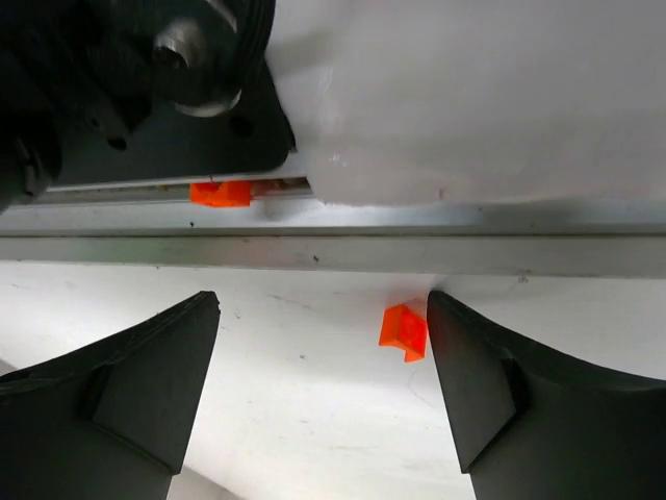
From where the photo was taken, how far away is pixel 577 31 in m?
0.07

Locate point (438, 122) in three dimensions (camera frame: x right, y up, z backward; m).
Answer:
(0.023, 0.029, -0.089)

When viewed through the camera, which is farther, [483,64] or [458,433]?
[458,433]

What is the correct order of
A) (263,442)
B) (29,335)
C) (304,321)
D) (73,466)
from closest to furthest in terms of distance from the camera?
(73,466) < (304,321) < (29,335) < (263,442)

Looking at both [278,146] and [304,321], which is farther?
[304,321]

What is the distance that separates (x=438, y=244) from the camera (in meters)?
0.14

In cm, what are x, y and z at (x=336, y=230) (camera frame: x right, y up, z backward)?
(0.0, 1.0, -15.5)

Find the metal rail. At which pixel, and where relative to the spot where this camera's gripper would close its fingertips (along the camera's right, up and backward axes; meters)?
(312, 252), offset (-0.003, 0.017, -0.006)

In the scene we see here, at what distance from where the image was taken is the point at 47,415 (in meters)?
0.06

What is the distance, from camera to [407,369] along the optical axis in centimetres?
19.3

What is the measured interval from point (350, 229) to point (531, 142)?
0.249ft

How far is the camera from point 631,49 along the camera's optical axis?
0.233ft

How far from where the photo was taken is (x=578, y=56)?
73 mm

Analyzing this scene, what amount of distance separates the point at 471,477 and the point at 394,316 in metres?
0.06

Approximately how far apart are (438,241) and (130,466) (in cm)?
11.0

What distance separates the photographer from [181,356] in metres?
0.12

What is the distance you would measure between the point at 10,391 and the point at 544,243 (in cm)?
13.9

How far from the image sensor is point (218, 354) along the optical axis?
23.2 cm
